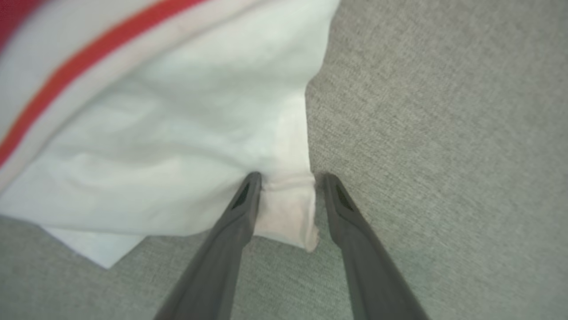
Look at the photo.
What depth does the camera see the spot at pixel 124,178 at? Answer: I'd estimate 90 mm.
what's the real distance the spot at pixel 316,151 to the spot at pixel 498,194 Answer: Somewhere around 96 mm.
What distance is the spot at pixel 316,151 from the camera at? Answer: It's about 92 mm away.
